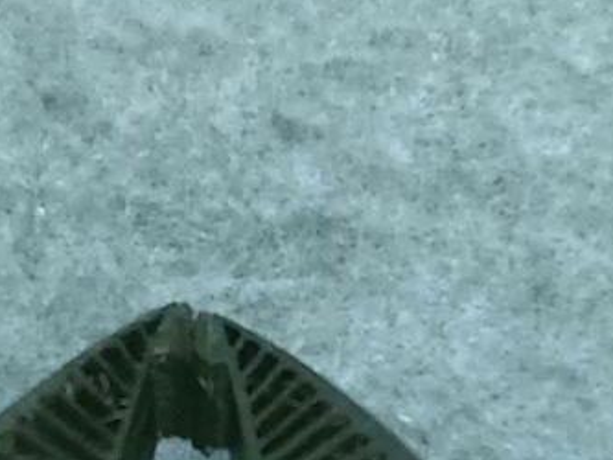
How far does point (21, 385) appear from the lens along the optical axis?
5.33 inches

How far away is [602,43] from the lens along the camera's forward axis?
0.14m

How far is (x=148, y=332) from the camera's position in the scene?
119mm

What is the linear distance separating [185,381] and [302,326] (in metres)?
0.03

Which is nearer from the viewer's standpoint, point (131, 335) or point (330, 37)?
point (131, 335)

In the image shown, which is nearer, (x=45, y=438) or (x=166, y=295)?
(x=45, y=438)

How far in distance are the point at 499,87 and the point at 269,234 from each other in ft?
0.15

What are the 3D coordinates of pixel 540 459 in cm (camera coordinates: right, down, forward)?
(3.7, 3.6, 13.7)

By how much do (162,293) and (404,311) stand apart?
4.0 centimetres

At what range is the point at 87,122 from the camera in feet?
0.46

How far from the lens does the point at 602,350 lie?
0.14 meters

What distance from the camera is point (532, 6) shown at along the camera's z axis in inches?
5.61

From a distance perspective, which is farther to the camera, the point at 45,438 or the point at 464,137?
the point at 464,137

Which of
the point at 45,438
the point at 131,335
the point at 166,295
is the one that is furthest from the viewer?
the point at 166,295

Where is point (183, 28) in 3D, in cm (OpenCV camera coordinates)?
(-2.1, -3.5, 14.1)

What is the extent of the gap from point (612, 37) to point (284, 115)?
0.186 feet

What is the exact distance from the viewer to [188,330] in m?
0.12

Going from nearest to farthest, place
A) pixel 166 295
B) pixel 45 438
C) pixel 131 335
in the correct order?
pixel 45 438 < pixel 131 335 < pixel 166 295

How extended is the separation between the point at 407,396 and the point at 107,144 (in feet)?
0.21

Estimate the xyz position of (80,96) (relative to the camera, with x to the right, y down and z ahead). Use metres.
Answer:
(-0.039, -0.023, 0.140)

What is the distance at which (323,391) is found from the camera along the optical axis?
0.348 feet

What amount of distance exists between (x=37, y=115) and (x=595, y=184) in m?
0.09

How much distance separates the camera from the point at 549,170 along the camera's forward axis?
5.53 inches
